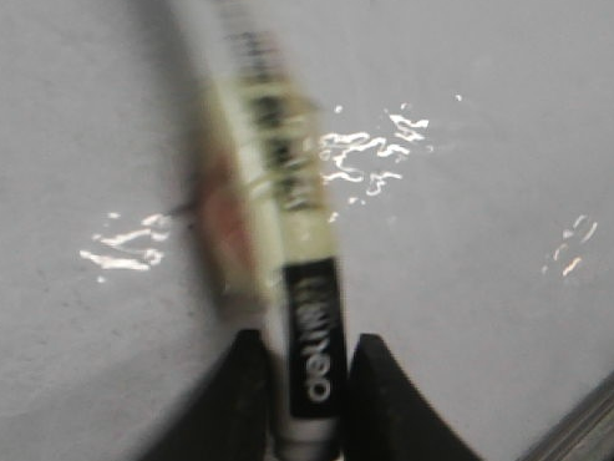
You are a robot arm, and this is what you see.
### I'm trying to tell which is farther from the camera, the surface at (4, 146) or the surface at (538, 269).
the surface at (538, 269)

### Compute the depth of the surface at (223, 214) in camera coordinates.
about 114 mm

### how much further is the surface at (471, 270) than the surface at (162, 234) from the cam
about 49 mm

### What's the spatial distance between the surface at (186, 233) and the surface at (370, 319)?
about 53 mm

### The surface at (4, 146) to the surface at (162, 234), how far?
about 32 mm

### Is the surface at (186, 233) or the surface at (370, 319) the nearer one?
the surface at (186, 233)

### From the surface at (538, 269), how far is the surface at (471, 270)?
about 29 mm

